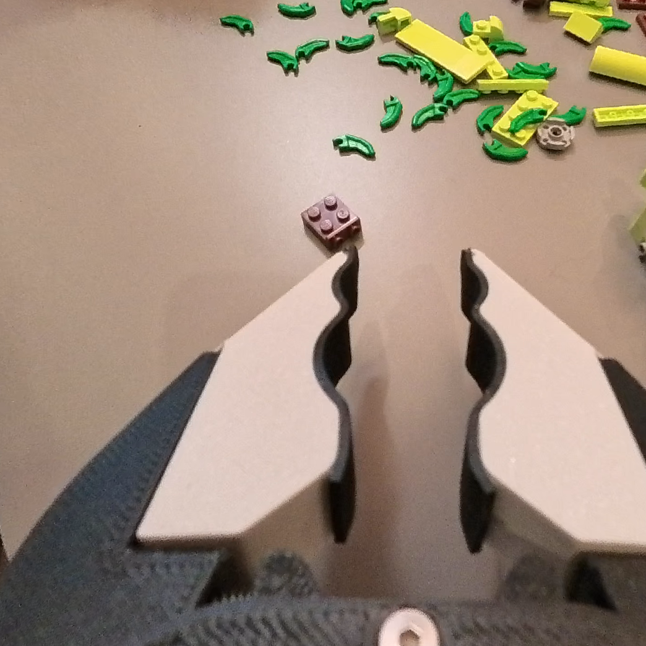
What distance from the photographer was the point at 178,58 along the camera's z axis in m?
0.25

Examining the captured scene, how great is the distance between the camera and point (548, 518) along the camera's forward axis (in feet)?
0.20

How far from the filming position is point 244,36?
0.25 metres

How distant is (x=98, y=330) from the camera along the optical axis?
19.6cm

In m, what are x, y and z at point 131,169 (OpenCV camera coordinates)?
(-0.077, -0.066, 0.226)

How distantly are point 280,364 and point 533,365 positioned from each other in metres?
0.05

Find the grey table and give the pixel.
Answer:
(76,88)

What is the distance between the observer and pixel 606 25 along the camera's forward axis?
22.1 cm

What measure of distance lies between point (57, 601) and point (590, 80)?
0.26 meters

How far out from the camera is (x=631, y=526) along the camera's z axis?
6.0 centimetres

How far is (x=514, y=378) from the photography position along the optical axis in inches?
3.29

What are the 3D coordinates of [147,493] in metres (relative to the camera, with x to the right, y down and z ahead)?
(-0.022, 0.023, 0.075)

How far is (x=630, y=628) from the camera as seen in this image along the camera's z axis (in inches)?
1.88
